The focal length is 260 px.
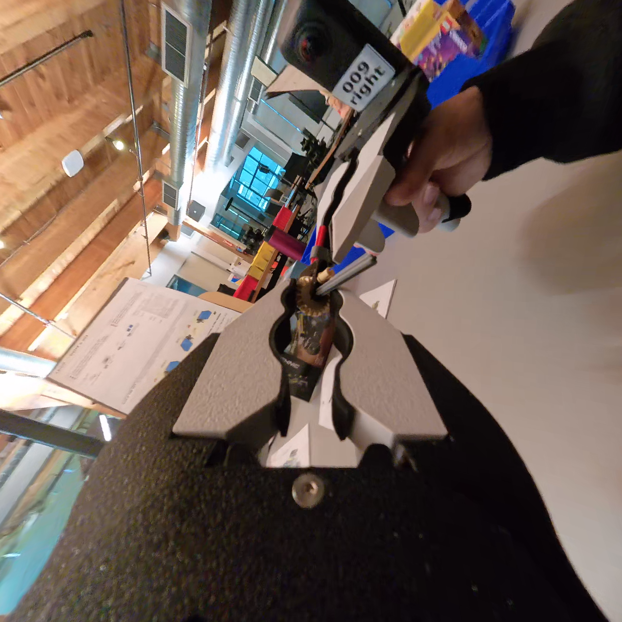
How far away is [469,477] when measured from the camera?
5.6 cm

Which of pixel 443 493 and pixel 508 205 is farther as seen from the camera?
pixel 508 205

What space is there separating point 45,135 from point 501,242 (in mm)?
4441

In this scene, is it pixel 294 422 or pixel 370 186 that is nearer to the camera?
pixel 370 186

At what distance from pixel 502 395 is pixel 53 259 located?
513.8cm

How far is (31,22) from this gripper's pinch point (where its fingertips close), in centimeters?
351.4

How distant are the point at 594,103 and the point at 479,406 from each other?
0.24 m

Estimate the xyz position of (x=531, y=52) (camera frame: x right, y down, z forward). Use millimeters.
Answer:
(156, -182, 184)

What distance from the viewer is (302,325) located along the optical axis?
20.68 inches

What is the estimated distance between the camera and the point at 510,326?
0.25 metres

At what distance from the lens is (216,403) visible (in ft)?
0.23

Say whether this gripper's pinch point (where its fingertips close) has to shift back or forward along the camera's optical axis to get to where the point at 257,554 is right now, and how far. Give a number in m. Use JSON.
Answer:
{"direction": "back", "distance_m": 0.110}

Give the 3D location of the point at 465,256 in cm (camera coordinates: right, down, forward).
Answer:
(20.3, -7.2, 34.3)

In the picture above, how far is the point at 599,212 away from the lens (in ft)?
0.75

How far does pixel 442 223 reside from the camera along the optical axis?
231mm

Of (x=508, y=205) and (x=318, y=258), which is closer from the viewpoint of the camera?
(x=318, y=258)

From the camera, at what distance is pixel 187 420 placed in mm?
66

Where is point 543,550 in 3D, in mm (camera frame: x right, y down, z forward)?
(41, 42, 46)

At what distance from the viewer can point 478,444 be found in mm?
62

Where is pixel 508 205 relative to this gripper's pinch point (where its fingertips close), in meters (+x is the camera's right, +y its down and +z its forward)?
(0.243, -0.116, 0.169)

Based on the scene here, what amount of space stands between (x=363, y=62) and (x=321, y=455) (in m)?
0.45

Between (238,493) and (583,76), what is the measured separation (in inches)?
11.66

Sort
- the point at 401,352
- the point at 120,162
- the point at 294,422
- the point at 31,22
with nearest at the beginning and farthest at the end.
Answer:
1. the point at 401,352
2. the point at 294,422
3. the point at 31,22
4. the point at 120,162

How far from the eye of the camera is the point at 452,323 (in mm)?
309

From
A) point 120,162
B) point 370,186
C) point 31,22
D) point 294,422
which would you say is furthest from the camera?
point 120,162

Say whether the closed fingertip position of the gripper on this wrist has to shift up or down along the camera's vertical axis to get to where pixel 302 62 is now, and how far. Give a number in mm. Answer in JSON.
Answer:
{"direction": "up", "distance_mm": 166}

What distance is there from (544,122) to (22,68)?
4.15 metres
